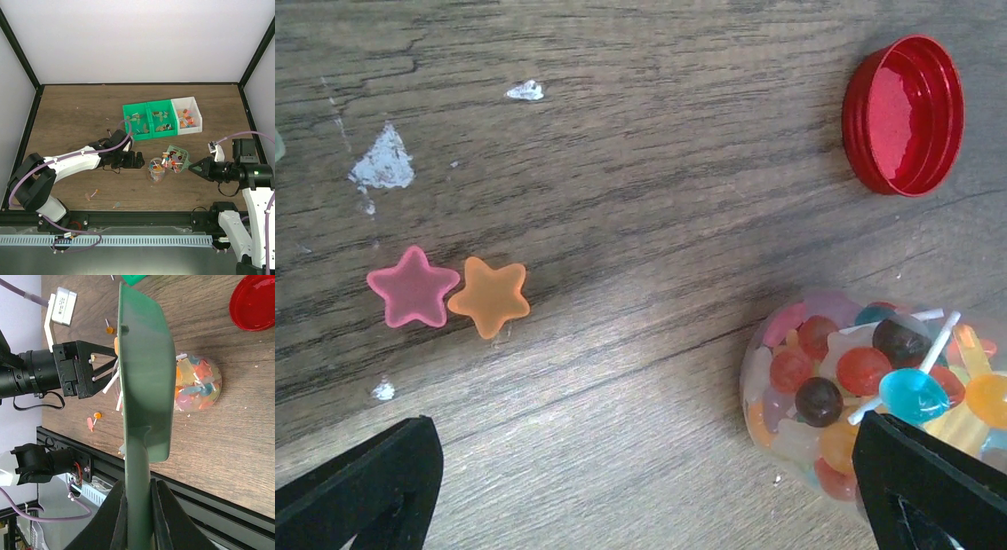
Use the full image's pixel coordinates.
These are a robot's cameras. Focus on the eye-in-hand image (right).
What forward distance along the tool axis separates the fingertips from the red lid @ column 903, row 115 in centimetres?
Answer: Roughly 14.0 cm
Right or left: which way to slide the gripper toward the red lid @ column 903, row 115?
Answer: Right
Under 20 cm from my fingertips to the candies @ column 849, row 385? (yes/no)
Answer: Yes
Up or down, going by the wrist camera, to point the end effector at the red lid @ column 903, row 115?
Answer: Up
